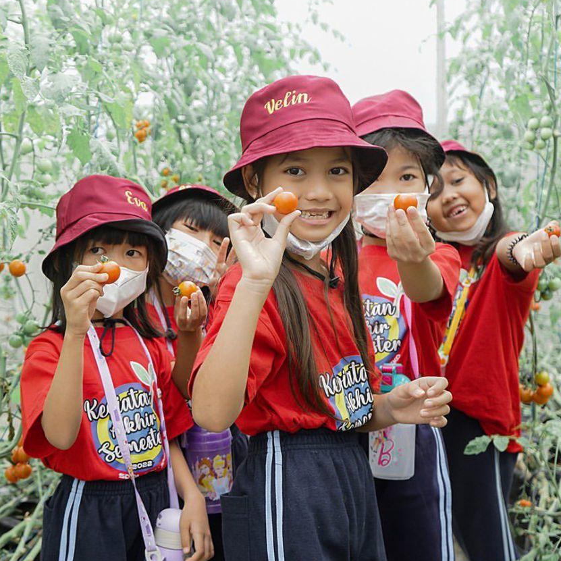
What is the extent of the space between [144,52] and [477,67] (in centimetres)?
134

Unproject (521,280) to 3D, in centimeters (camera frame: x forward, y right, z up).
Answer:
(179, 62, 0)

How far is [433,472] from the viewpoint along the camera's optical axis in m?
1.65

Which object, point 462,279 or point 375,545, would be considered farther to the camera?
point 462,279

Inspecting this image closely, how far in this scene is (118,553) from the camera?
4.69 ft

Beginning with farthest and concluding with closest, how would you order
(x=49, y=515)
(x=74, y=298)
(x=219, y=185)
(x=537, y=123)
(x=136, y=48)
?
(x=219, y=185), (x=136, y=48), (x=537, y=123), (x=49, y=515), (x=74, y=298)

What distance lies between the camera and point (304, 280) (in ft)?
4.40

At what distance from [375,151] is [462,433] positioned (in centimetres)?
94

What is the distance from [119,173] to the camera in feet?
5.23

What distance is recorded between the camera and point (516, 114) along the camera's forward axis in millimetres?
1922

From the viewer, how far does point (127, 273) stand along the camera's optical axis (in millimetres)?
1506

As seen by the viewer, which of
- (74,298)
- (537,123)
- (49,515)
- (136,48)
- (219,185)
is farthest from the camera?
(219,185)

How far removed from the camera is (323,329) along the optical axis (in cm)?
132

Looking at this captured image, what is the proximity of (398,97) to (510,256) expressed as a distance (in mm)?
492

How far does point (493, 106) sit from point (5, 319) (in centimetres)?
253

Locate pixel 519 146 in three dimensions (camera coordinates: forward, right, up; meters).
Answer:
(2.60, 0.89, 0.50)

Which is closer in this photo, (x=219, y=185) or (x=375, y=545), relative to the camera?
(x=375, y=545)

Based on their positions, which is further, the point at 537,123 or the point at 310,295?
the point at 537,123

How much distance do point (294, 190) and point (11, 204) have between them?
23.0 inches

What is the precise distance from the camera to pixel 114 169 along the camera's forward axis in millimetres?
1584

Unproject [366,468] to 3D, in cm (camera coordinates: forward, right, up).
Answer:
(135, 17, -37)

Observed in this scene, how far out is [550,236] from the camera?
5.03ft

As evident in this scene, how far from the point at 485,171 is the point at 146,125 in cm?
110
